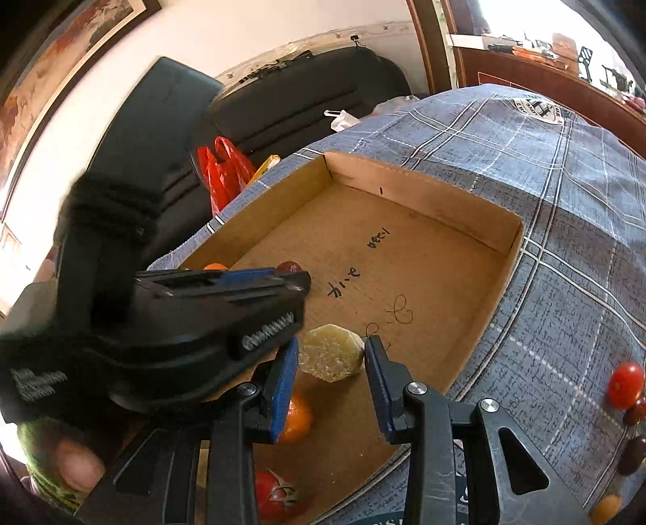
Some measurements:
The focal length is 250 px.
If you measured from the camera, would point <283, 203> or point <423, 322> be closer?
Point <423, 322>.

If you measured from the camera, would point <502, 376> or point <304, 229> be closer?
Point <502, 376>.

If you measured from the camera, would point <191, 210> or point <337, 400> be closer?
Point <337, 400>.

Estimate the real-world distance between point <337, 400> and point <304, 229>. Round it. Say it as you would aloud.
Fifteen centimetres.

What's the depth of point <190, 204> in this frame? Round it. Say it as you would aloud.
Ninety-six centimetres.

